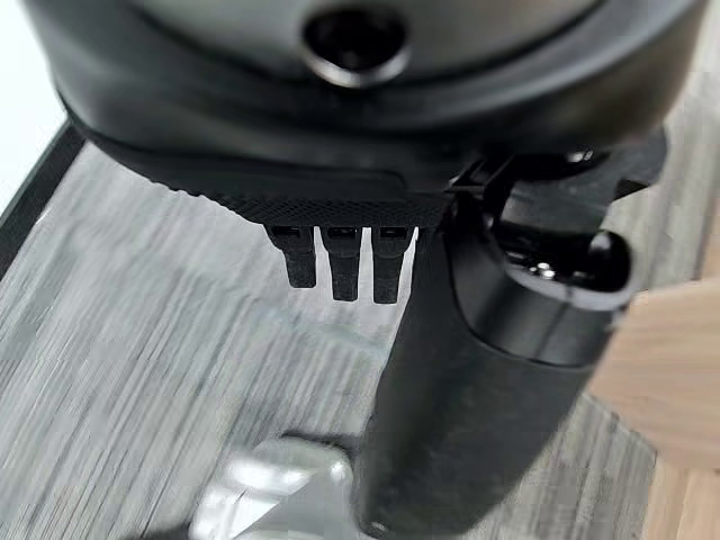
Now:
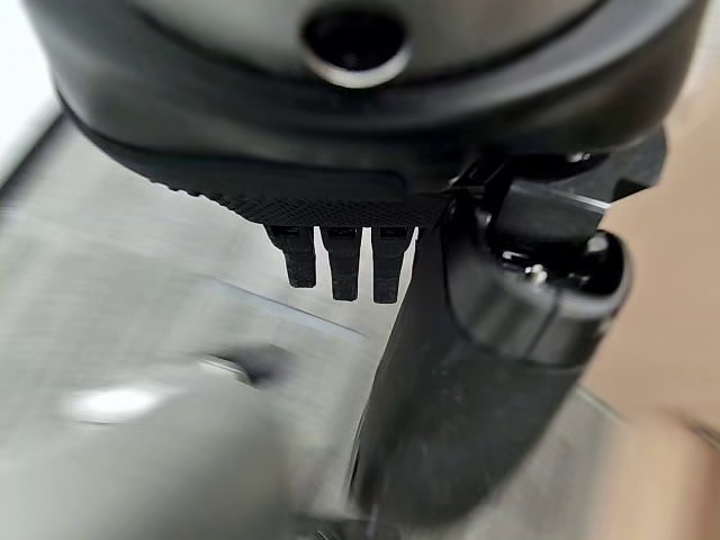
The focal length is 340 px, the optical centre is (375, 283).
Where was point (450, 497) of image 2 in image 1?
on the gripper
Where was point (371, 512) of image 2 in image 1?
on the gripper
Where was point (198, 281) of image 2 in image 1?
[282, 314]
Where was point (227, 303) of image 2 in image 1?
[309, 337]
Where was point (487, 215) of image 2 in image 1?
on the gripper
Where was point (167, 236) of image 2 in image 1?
[254, 265]
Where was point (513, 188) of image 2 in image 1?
on the gripper
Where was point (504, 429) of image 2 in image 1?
on the gripper
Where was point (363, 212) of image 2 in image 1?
on the gripper
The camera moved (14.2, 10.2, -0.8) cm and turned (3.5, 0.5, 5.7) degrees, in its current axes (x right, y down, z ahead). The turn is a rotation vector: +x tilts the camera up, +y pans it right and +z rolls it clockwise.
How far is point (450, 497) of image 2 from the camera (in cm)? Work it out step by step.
Match in image 1: it moves with the camera, so can't triangulate
Estimated depth: about 7.9 cm
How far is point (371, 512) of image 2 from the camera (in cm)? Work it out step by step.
Match in image 1: it moves with the camera, so can't triangulate
Estimated depth: about 9.0 cm
